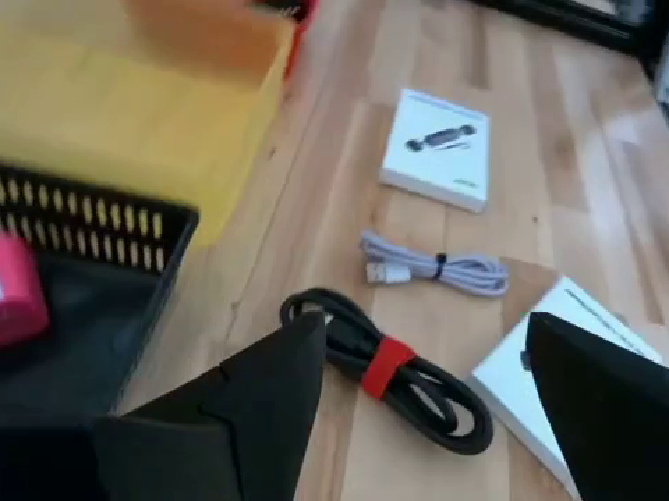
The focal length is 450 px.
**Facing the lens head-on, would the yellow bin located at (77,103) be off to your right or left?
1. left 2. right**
2.

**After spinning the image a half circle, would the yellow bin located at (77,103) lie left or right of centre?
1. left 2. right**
2.

